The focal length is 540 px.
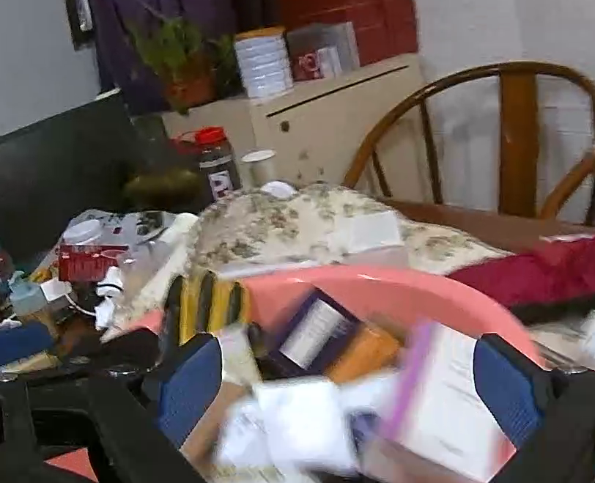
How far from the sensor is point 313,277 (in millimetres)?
478

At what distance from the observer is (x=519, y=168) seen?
1370mm

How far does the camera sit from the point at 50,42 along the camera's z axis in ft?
4.97

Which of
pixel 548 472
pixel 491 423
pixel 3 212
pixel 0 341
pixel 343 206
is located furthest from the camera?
pixel 3 212

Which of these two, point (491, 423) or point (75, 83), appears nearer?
point (491, 423)

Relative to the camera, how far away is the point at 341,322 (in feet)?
1.18

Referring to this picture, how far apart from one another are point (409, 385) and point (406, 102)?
1231mm

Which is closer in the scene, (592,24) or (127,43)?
(592,24)

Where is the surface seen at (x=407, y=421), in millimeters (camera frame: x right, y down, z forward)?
(51, 87, 251)

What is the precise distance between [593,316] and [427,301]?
0.547ft

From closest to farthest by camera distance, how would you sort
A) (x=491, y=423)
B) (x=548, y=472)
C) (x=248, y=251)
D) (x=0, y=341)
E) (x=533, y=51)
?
(x=548, y=472) < (x=0, y=341) < (x=491, y=423) < (x=248, y=251) < (x=533, y=51)

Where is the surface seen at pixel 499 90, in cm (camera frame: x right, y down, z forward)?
(53.6, -40.3, 135.9)

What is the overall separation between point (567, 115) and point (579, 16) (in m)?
0.27

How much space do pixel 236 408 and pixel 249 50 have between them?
1.11 m

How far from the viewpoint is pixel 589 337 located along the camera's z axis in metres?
0.40

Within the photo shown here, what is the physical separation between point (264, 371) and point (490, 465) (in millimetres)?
156

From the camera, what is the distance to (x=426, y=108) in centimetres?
144.6

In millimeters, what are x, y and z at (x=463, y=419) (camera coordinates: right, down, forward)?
(82, 91, 260)

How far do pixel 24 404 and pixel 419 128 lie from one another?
1514 mm

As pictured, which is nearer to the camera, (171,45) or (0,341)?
(0,341)

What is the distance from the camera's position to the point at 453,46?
1.51 m

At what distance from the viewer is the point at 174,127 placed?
1435 millimetres

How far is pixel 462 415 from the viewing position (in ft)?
0.86
